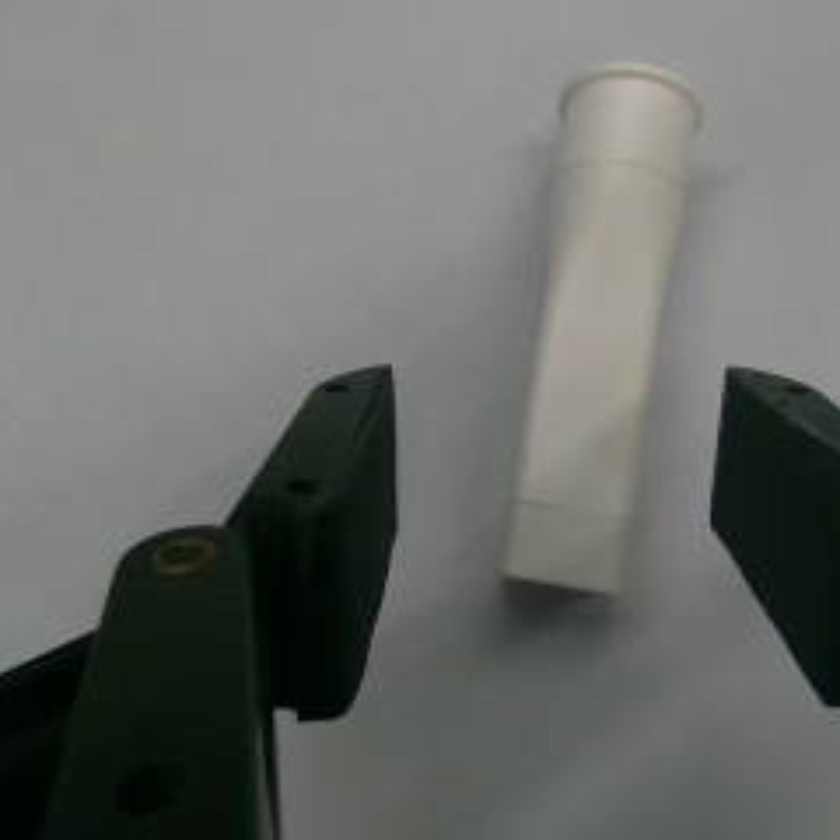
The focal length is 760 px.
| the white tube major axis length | 8.8 cm |
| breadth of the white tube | 1.8 cm |
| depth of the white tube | 13.0 cm |
